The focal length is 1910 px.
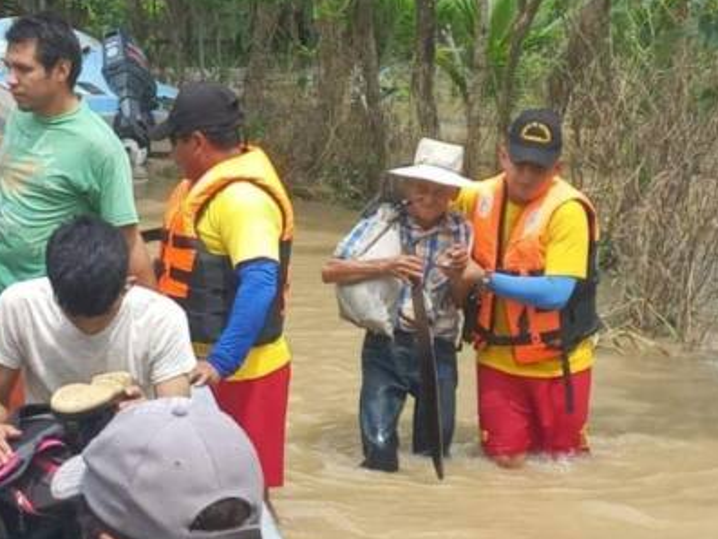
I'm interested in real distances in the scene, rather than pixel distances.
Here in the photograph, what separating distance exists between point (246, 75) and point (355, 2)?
1613 mm

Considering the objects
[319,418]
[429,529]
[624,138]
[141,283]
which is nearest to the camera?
[141,283]

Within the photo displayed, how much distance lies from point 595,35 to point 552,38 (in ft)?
10.3

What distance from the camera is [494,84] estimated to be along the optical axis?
46.2ft

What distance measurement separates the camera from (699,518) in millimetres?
7107

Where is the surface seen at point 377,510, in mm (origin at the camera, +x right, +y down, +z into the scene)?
(66, 885, 6987)

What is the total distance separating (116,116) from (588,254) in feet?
31.8

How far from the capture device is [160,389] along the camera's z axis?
4523mm

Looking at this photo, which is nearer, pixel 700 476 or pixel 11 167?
pixel 11 167

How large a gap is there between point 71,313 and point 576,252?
9.35 ft

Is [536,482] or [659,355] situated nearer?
[536,482]

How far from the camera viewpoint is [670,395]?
30.0 ft

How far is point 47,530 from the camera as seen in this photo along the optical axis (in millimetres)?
4298

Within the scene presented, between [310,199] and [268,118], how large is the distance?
89 centimetres

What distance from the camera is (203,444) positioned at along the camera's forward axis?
219 centimetres

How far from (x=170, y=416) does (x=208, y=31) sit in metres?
16.1

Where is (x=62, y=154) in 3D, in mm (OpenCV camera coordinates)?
(-808, -313, 5198)

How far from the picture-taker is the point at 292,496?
7.20 meters

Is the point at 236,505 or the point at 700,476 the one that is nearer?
the point at 236,505

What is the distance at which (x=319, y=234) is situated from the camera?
540 inches

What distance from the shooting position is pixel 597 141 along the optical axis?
10.4 meters

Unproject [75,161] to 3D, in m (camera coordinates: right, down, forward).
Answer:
(-0.77, -0.29, 5.19)

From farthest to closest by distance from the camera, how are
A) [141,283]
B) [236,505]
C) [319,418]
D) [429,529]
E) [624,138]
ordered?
[624,138], [319,418], [429,529], [141,283], [236,505]
